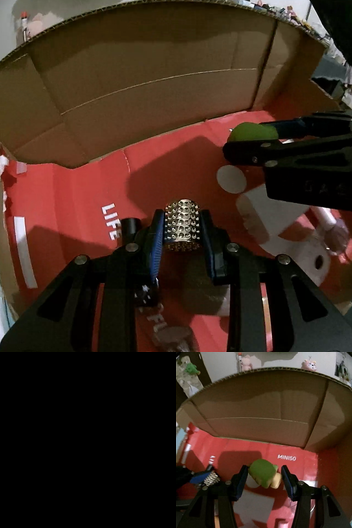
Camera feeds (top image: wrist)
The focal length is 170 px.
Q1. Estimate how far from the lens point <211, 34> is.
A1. Approximately 9.9 centimetres

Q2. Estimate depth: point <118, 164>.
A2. Approximately 16.5 centimetres

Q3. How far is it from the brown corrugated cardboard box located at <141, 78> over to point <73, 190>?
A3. Approximately 12.2 centimetres

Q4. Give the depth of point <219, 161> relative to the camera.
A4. Approximately 16.9 centimetres

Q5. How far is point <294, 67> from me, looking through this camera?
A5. Approximately 15.4 centimetres

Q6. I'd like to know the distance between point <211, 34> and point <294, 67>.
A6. Approximately 14.8 centimetres

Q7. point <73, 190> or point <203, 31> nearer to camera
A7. Point <203, 31>

